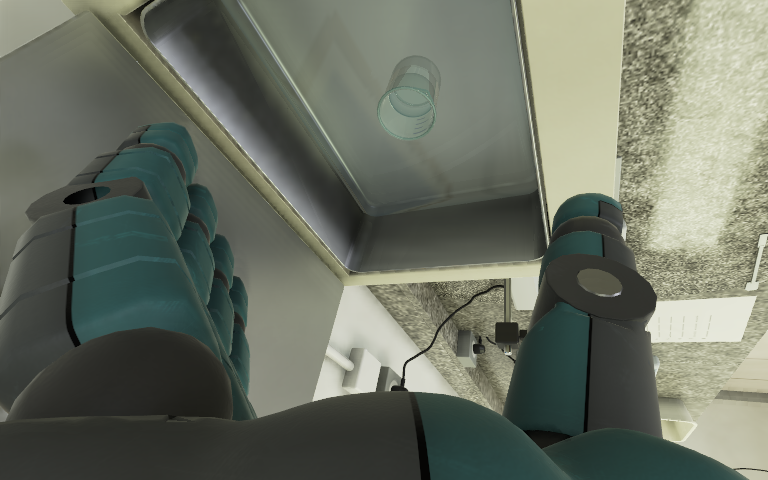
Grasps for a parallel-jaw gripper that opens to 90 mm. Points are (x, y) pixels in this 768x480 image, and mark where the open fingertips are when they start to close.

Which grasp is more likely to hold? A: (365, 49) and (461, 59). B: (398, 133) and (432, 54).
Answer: B

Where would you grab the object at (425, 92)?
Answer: [[373, 85], [449, 108]]

